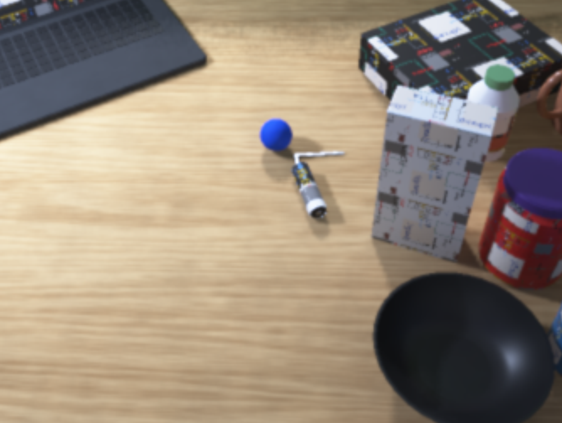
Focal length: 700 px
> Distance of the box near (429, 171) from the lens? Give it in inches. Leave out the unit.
26.4
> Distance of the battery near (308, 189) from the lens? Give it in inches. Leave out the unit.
31.4
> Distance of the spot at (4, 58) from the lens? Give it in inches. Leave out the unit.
38.2
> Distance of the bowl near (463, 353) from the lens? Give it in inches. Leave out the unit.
27.2
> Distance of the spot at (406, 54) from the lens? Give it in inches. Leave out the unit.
34.8
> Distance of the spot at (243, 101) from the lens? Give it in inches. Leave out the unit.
36.3
